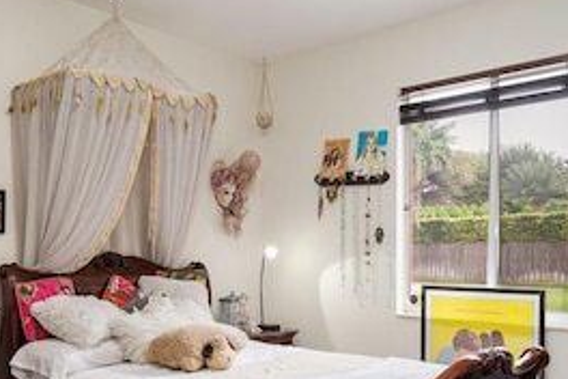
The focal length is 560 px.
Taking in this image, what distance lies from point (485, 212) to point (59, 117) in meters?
2.75

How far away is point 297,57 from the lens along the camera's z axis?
4.73 meters

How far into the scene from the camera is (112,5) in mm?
3691

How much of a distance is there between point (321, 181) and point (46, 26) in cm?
222

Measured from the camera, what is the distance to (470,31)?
389 cm

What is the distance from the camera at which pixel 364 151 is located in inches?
168

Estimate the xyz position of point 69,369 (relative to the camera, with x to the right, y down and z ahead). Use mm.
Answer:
(-1083, 905, 2607)

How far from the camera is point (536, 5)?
3.67m

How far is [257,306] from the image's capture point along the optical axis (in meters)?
4.67

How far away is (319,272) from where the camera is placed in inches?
173

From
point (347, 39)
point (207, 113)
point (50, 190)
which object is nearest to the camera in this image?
point (50, 190)

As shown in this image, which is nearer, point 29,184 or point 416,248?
point 29,184

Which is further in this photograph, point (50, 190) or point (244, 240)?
point (244, 240)

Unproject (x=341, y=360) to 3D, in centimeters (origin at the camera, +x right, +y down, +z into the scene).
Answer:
(29, 91, 288)

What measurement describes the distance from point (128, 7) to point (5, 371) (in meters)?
2.43

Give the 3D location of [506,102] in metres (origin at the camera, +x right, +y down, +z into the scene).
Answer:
(1.37, -0.51, 3.77)

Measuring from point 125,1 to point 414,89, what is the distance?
202cm

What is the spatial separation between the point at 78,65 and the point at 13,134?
2.01ft

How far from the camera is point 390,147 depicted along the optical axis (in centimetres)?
417

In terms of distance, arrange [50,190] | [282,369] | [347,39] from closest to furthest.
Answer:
[282,369]
[50,190]
[347,39]

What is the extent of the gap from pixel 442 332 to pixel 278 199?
5.55 ft

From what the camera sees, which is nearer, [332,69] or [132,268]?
[132,268]

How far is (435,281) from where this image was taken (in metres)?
3.98
